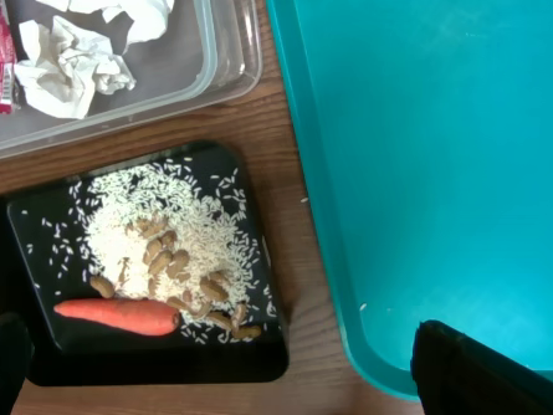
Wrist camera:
lens-to-carrot distance ... 34.3 centimeters.
the black tray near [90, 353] lateral displacement from the jaws ... Left: 13.3 centimeters.
the carrot left-right relation to gripper ... Left.
remaining stroke from the jaw tips to the black tray ... 22.0 centimeters.
fingers-to-black tray vertical offset, gripper frame ... Down: 25.0 centimeters.
